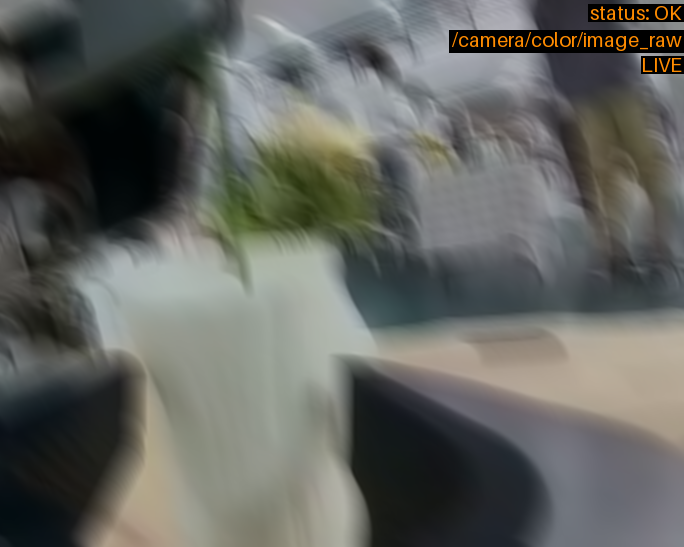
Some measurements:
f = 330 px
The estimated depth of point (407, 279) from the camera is 2.3 metres.
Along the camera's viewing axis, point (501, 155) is 1.7 metres out.
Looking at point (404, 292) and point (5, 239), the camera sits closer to point (5, 239).
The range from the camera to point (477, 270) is 2.2 metres.
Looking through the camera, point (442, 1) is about 5.0 metres away.
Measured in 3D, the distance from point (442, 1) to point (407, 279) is 5.8 metres.
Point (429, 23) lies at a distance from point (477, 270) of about 5.6 metres.
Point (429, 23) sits 5.4 metres from the camera.
